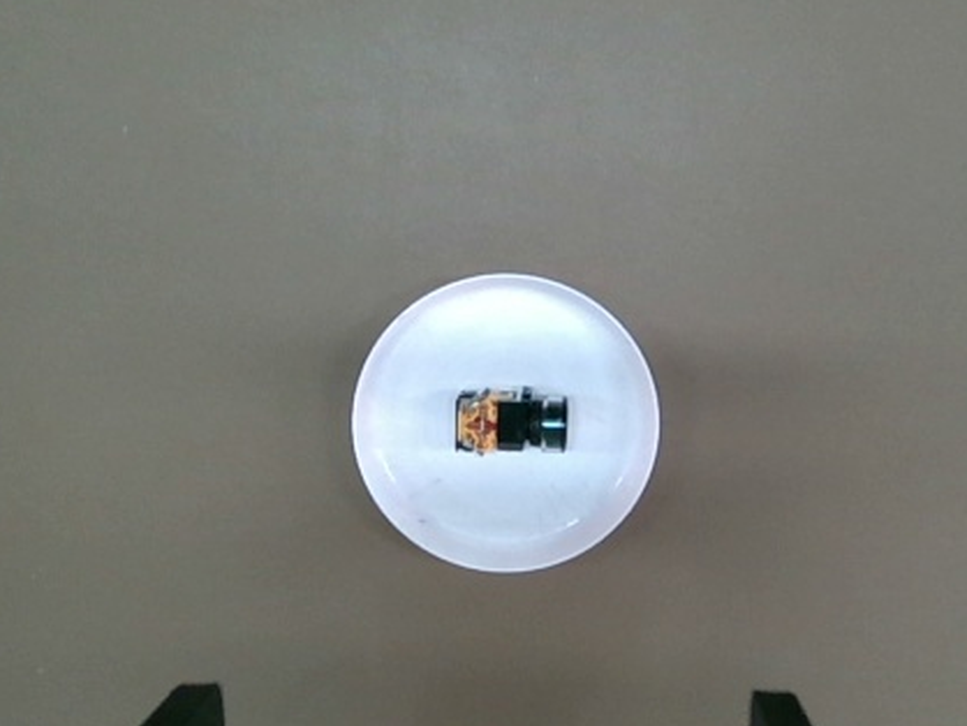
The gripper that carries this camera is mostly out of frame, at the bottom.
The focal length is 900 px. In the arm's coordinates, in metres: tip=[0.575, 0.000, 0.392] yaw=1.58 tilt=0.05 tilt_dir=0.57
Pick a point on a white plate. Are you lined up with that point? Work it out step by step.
White plate: at (412, 452)
Spot straight below the gripper: (511, 383)
Offset right in the image ≈ -0.061 m
Offset up in the image ≈ -0.042 m
Image right, in the arm's axes = (cos(yaw), sin(yaw)) = (cos(1.58), sin(1.58)) = (-0.009, 1.000)
Image up, in the arm's axes = (-sin(yaw), cos(yaw)) = (-1.000, -0.009)
Move = offset right × image right + offset up × image up = -0.061 × (-0.009, 1.000) + (-0.042) × (-1.000, -0.009) = (0.043, -0.061) m
New position = tip + move = (0.575, 0.000) + (0.043, -0.061) = (0.618, -0.061) m
Length of the move = √(0.043² + (-0.061)²) = 0.075 m
Lined up (within 0.02 m)? 0.075 ≥ 0.02, so no
